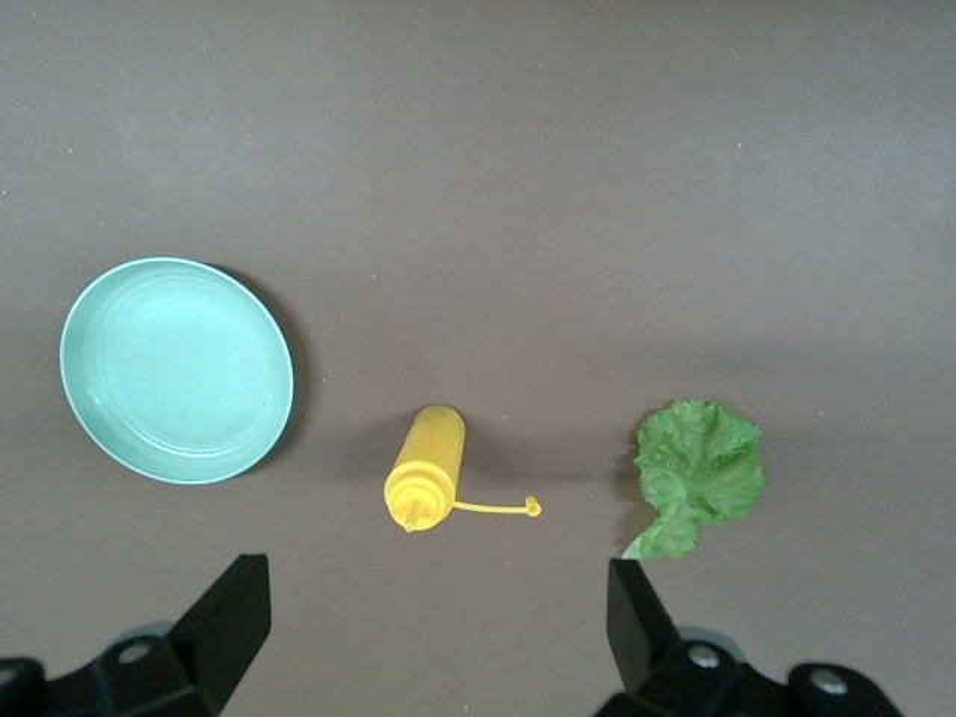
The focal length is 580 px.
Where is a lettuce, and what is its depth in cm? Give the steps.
Location: (698, 451)
Edge pixels: (689, 550), (706, 403)
Apparent size = √((706 - 689)² + (550 - 403)²) = 148 px
Actual size ≈ 13.7 cm
Depth = focal length × actual size / apparent size = 580 × 13.7 / 148 = 53.7 cm
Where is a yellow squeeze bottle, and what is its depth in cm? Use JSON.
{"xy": [423, 478], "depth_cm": 37.1}
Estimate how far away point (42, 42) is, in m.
0.45
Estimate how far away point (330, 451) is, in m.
0.53
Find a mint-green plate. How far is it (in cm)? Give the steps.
Location: (177, 365)
Edge pixels: (61, 371), (292, 371)
Apparent size = 292 - 61 = 231 px
Actual size ≈ 19.4 cm
Depth = focal length × actual size / apparent size = 580 × 19.4 / 231 = 48.7 cm
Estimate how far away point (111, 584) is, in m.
0.56
